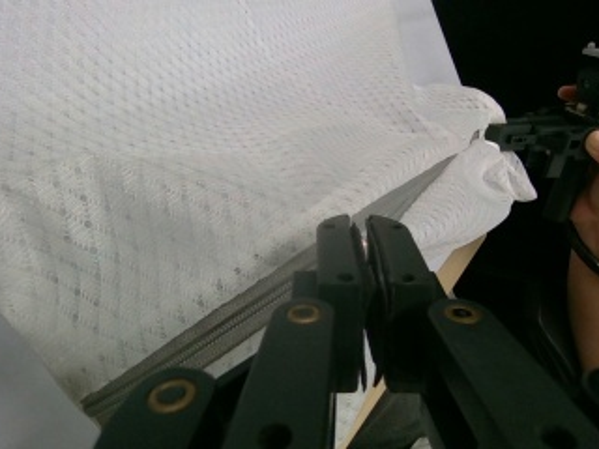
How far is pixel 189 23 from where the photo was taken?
231 mm

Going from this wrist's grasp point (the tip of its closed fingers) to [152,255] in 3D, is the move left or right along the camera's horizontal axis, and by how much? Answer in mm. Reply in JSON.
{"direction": "left", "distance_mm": 65}

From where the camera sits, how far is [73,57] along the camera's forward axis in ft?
0.608

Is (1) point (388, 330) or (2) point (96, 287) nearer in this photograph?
(1) point (388, 330)

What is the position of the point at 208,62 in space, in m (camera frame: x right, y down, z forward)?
(-0.052, -0.093, 0.236)

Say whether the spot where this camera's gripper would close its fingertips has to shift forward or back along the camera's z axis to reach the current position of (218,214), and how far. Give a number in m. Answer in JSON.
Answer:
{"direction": "forward", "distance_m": 0.031}

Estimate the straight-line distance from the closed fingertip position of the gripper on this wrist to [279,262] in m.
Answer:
0.036

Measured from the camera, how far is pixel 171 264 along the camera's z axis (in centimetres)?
13.8

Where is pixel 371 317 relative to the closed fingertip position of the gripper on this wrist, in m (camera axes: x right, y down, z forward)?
(0.000, 0.013, -0.025)

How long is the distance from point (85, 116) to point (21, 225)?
8.6 centimetres

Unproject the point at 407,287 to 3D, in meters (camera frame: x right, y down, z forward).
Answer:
(0.021, 0.012, 0.078)

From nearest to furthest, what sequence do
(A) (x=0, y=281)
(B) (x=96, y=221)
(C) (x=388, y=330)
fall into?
(C) (x=388, y=330)
(A) (x=0, y=281)
(B) (x=96, y=221)

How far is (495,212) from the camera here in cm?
23.1

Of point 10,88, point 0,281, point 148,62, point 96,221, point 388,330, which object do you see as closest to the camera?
point 388,330

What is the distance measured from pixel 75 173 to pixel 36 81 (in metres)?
0.071

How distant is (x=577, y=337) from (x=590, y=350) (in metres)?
0.016

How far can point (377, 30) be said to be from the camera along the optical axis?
0.366 meters

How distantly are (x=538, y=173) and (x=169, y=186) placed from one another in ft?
0.961

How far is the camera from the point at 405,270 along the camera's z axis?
8.3 cm

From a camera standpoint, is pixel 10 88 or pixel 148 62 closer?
pixel 10 88

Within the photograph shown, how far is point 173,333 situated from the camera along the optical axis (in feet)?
0.415

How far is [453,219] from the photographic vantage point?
0.208 metres

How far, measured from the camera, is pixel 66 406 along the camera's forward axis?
16.4 centimetres

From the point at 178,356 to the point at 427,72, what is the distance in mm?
413

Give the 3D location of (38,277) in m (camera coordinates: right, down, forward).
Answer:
(-0.072, 0.015, 0.116)

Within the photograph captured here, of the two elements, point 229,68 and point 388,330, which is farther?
point 229,68
